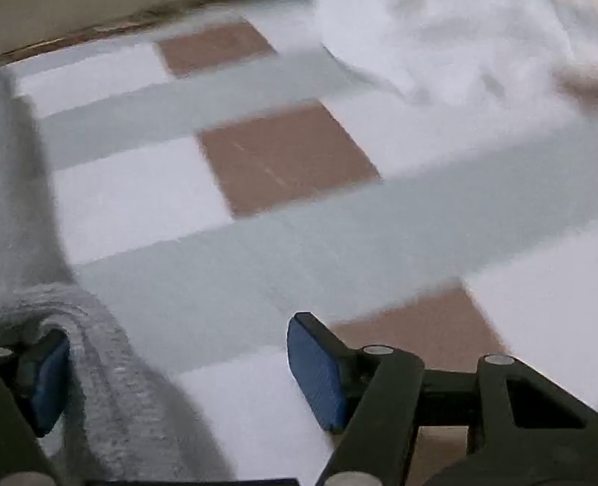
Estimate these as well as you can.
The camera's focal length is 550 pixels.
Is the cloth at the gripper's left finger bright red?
No, it's grey.
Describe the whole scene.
A black gripper with blue pads is over a surface patterned with pale grey-green bands and white and brown blocks. A grey cloth hangs around its left finger, and a crumpled white cloth lies at the upper right.
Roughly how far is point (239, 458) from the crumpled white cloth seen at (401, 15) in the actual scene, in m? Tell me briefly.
Around 0.278 m.
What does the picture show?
A black gripper with blue finger pads and a grey cloth at its left finger, above a surface patterned in white, brown and grey-green.
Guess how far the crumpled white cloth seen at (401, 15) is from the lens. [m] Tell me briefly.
0.326 m from the camera.
